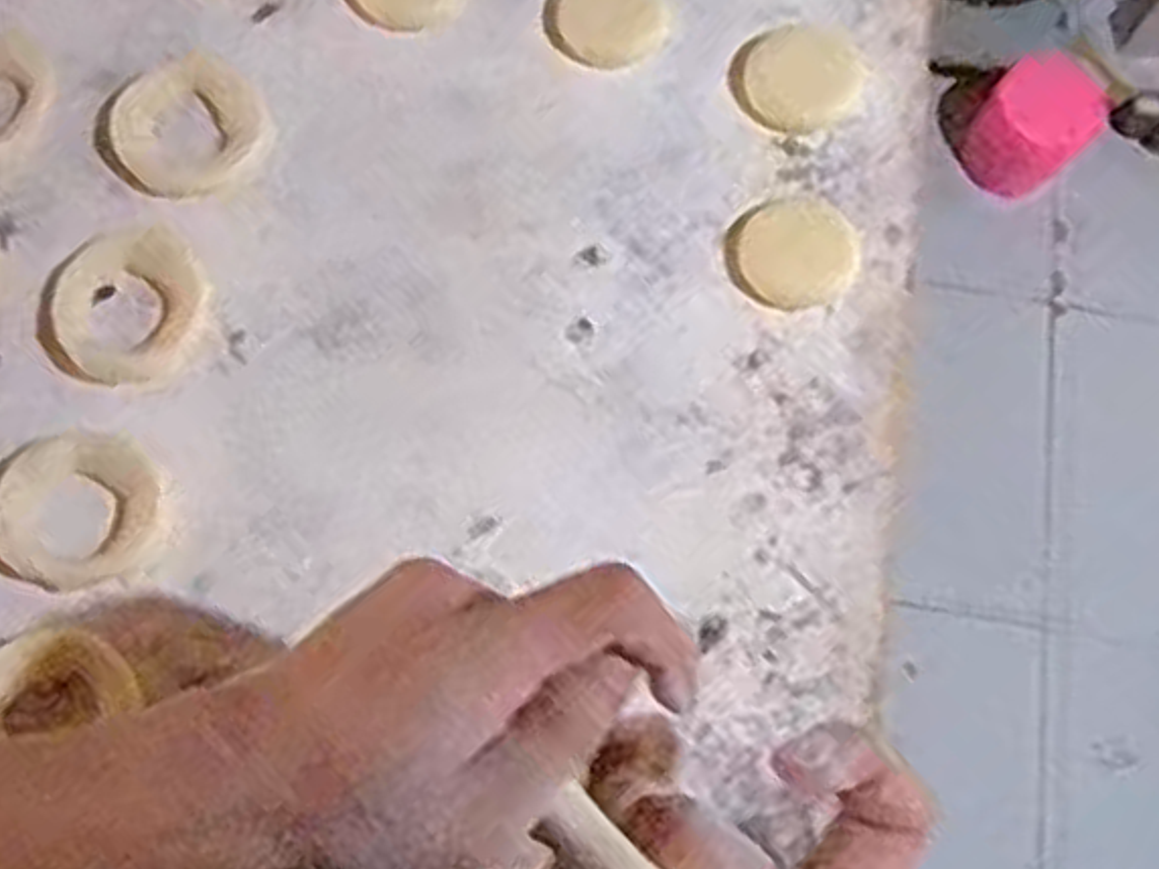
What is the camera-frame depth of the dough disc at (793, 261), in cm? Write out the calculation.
Opposite edges: (724, 252), (862, 252)
Actual size across the line of sight ≈ 5.5 cm
Apparent size = 862 - 724 = 138 px
Focal length ≈ 1350 px
Depth = focal length · actual size / apparent size = 1350 · 5.5 / 138 = 53.8 cm
